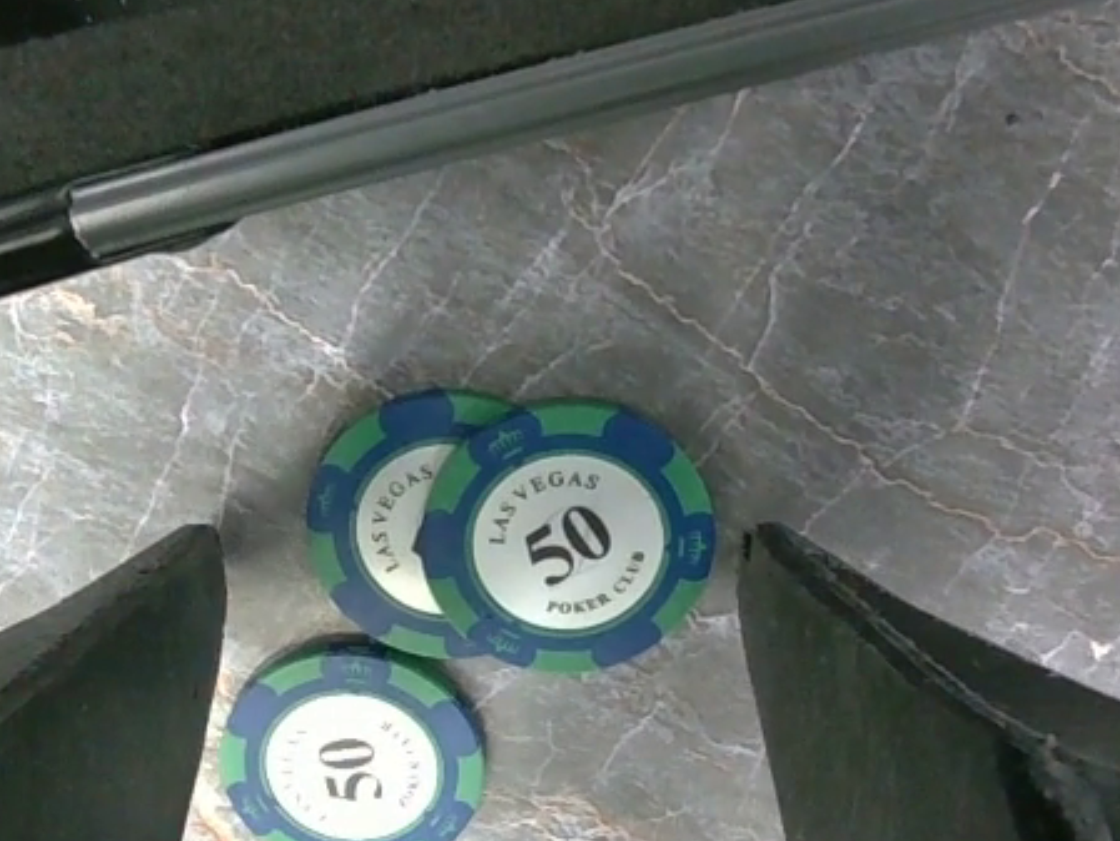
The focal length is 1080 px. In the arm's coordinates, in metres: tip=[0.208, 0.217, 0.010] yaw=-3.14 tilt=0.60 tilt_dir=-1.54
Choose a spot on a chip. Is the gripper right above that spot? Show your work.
Chip: at (564, 545)
Where the gripper would land: (479, 544)
Error right in the image ≈ 0.012 m
Error up in the image ≈ 0.001 m
Image right, in the arm's axes = (cos(yaw), sin(yaw)) = (cos(-3.14), sin(-3.14)) = (-1.000, -0.002)
Image up, in the arm's axes = (-sin(yaw), cos(yaw)) = (0.002, -1.000)
Move = error right × image right + error up × image up = 0.012 × (-1.000, -0.002) + 0.001 × (0.002, -1.000) = (-0.012, -0.001) m
Target = tip + move = (0.208, 0.217) + (-0.012, -0.001) = (0.196, 0.216) m
Distance to move = √((-0.012)² + (-0.001)²) = 0.012 m
Lined up (within 0.02 m)? 0.012 < 0.02, so yes
